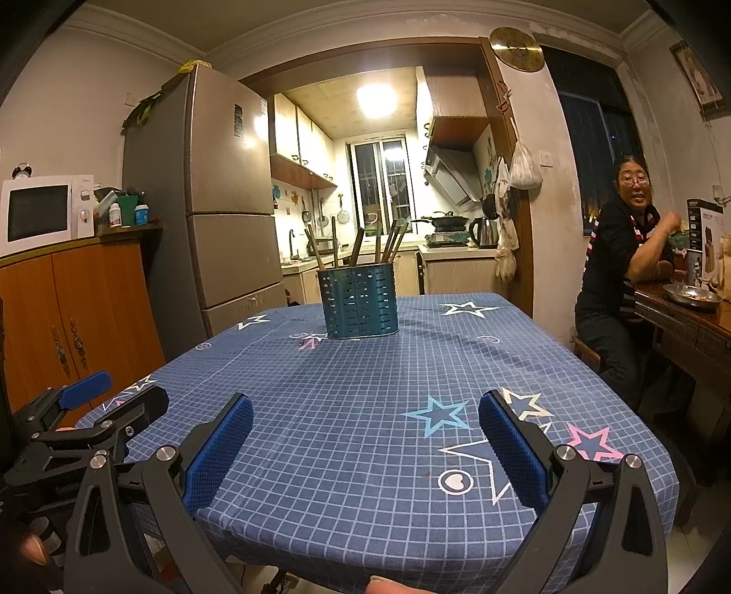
How far is the spot at (212, 162) from where the picture was taken? I need it in mm. -> 866
Which of the two, the spot at (470, 163) or the spot at (521, 219), is further from the camera? -> spot at (470, 163)
How far is the spot at (253, 83) from me, looking through this camera? I need it in mm. -> 1263
Is the distance from the camera to the spot at (235, 399) smaller than the distance from the camera to the spot at (558, 227)? -> Yes
How much distance separates the camera from the spot at (377, 527)? I need it in mm. -> 152
The spot at (212, 162) from the spot at (235, 399), distance? I need it in mm. -> 1117
